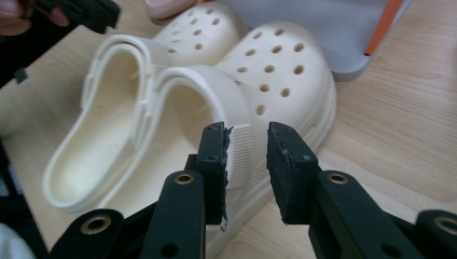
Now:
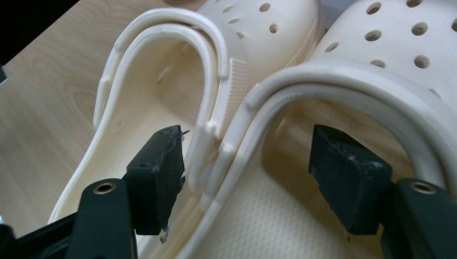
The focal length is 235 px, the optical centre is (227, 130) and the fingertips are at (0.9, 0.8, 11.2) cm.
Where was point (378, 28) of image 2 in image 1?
[254, 48]
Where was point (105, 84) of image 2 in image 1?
[90, 80]
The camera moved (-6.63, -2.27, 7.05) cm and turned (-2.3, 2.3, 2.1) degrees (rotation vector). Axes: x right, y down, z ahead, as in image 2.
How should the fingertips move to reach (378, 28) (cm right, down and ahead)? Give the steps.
Match in image 1: (254, 48)
Lens distortion: small
With the camera's turn undone = (254, 48) rotated by (2.3, -2.3, -2.1) degrees = (242, 37)
Shift in x = 242 - 378 = -136 px
Pixels from centre = 242 - 227 = 15 px
Depth = (focal length × move right - pixels from centre × move ahead) / shift = (235 × (-6.63) - 15 × 7.05) / (-136) = (-1558.05 - 105.75) / (-136) = -1663.8 / (-136) = 12.2 cm
Right of the camera = (x - centre x) × depth / focal length = (378 - 227) × 12.2 / 235 = 7.8 cm
Down from the camera = (y - centre y) × depth / focal length = (28 - 130) × 12.2 / 235 = -5.3 cm
Offset = (right, down, depth) - fingertips = (7.8, -5.3, 12.2) - (0.9, 0.8, 11.2) = (6.9, -6.1, 1.0) cm
Is that point where the fingertips would close? no
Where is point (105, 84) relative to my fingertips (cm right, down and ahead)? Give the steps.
Match in image 1: (90, 80)
Lens distortion: small
With the camera's turn undone = (90, 80) rotated by (2.3, -2.3, -2.1) degrees = (74, 74)
Shift in x = 74 - 105 = -31 px
Pixels from centre = 74 - 227 = -153 px
Depth = (focal length × move right - pixels from centre × move ahead) / shift = (235 × (-6.63) - (-153) × 7.05) / (-31) = (-1558.05 - (-1078.65)) / (-31) = -479.4 / (-31) = 15.5 cm
Right of the camera = (x - centre x) × depth / focal length = (105 - 227) × 15.5 / 235 = -8.0 cm
Down from the camera = (y - centre y) × depth / focal length = (84 - 130) × 15.5 / 235 = -3.0 cm
Offset = (right, down, depth) - fingertips = (-8.0, -3.0, 15.5) - (0.9, 0.8, 11.2) = (-8.9, -3.8, 4.3) cm
Is that point where the fingertips would close? no
